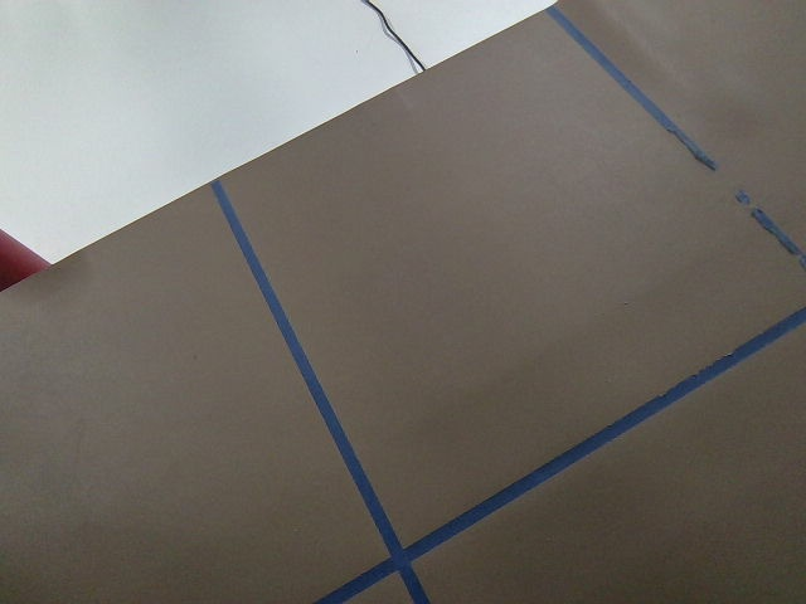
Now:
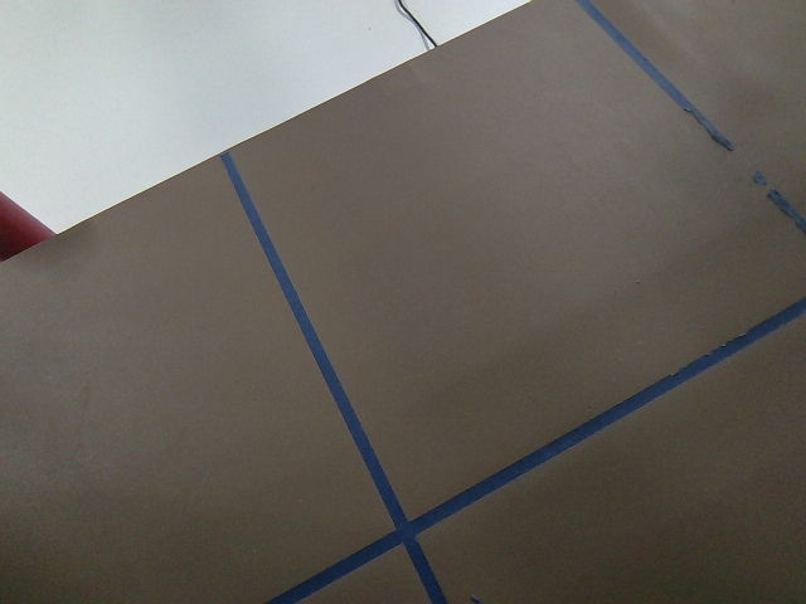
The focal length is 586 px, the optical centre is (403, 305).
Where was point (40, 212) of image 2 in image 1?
[34, 241]
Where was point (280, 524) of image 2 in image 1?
[275, 553]
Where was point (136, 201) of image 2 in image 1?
[128, 231]
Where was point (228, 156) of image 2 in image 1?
[218, 185]
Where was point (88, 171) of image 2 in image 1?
[81, 199]
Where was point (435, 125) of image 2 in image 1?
[422, 149]
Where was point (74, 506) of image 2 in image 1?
[71, 539]
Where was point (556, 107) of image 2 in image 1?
[541, 130]
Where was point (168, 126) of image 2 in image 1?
[159, 152]
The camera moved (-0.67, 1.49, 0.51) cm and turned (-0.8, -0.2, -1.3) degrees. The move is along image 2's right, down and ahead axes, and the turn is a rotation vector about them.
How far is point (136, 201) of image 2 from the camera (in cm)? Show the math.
In image 1: (128, 231)
Lens distortion: small
Corrected for the turn = (128, 231) rotated by (0.8, 0.2, 1.3) degrees = (132, 217)
Disparity in y = 217 - 201 = 16 px
Pixels from centre = 217 - 305 = -88 px
Depth = (focal length * move down - pixels from centre * move ahead) / disparity = (586 * 1.49 - (-88) * 0.51) / 16 = (873.14 - (-44.88)) / 16 = 918.02 / 16 = 57.4 cm
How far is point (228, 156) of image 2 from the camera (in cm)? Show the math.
In image 1: (218, 185)
Lens distortion: small
Corrected for the turn = (218, 185) rotated by (0.8, 0.2, 1.3) degrees = (223, 172)
Disparity in y = 172 - 156 = 16 px
Pixels from centre = 172 - 305 = -133 px
Depth = (focal length * move down - pixels from centre * move ahead) / disparity = (586 * 1.49 - (-133) * 0.51) / 16 = (873.14 - (-67.83)) / 16 = 940.97 / 16 = 58.8 cm
